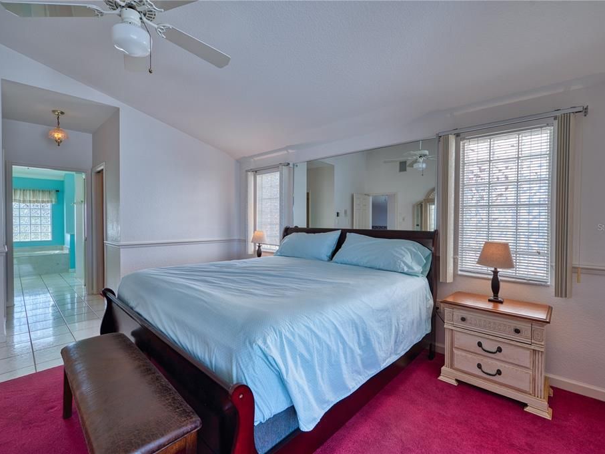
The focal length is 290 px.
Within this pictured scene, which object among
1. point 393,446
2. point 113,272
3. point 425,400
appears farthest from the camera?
point 113,272

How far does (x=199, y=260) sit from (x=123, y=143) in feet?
6.47

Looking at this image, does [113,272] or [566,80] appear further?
[113,272]

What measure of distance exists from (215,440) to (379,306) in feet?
3.81

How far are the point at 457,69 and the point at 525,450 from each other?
2.48 m

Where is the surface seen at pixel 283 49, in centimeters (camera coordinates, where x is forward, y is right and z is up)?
(237, -16, 144)

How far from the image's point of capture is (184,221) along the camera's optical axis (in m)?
4.47

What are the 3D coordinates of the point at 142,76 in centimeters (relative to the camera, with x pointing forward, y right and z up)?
(311, -172, 162)

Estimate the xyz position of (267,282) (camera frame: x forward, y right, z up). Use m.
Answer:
(2.14, -0.26, -0.40)

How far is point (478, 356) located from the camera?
7.27 feet

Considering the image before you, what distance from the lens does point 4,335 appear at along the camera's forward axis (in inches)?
116

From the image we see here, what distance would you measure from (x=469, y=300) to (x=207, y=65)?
3064 millimetres

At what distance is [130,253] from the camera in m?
3.89

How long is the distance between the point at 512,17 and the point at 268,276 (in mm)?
2299

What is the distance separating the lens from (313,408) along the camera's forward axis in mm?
1331

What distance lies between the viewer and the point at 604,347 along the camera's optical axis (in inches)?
83.4

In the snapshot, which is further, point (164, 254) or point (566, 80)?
point (164, 254)

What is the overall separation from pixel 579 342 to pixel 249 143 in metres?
4.13

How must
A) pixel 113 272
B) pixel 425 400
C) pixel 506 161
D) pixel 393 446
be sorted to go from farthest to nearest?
pixel 113 272 → pixel 506 161 → pixel 425 400 → pixel 393 446

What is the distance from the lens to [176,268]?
268 cm

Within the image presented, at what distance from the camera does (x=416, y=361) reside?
270cm

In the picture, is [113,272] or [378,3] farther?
[113,272]

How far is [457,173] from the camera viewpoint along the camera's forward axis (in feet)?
8.88
